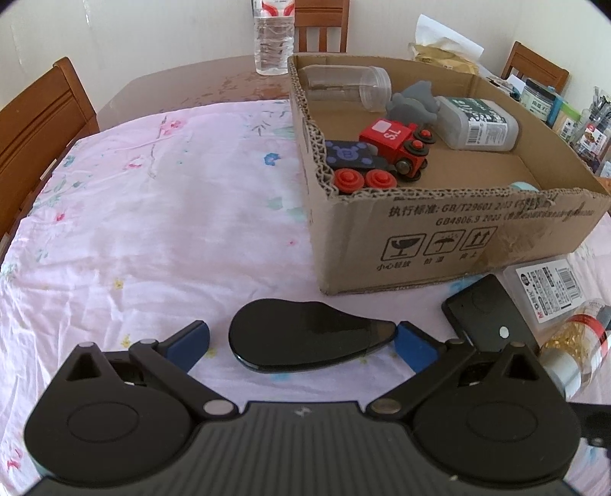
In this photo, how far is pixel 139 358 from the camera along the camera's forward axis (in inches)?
3.13

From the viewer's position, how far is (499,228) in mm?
129

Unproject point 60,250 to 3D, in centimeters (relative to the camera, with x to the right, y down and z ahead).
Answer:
(-20.8, -0.5, 17.9)

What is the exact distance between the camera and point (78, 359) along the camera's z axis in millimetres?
70

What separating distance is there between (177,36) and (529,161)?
1.284 m

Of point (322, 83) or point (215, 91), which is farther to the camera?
point (215, 91)

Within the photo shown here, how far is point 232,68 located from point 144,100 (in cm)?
17.3

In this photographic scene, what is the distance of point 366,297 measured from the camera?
16.4cm

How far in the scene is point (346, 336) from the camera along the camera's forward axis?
0.137 meters

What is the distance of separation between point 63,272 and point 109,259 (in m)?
0.050

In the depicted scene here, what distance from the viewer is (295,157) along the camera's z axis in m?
0.244

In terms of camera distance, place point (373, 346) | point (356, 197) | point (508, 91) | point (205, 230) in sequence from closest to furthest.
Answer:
point (356, 197)
point (373, 346)
point (205, 230)
point (508, 91)

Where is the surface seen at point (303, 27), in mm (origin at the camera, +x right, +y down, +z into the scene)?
(6, -919, 867)

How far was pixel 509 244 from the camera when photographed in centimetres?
14.4

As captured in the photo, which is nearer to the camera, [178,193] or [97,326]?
[97,326]

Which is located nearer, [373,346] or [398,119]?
[373,346]

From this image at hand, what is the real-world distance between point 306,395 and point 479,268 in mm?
134

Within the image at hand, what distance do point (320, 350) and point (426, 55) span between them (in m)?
0.528

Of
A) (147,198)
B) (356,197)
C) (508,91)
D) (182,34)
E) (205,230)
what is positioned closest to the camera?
(356,197)

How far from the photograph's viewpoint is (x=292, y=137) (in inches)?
10.47

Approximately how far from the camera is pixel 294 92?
0.188m

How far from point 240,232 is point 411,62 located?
0.283 m

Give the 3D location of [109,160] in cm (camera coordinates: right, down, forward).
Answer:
(-21.8, -10.9, 25.4)
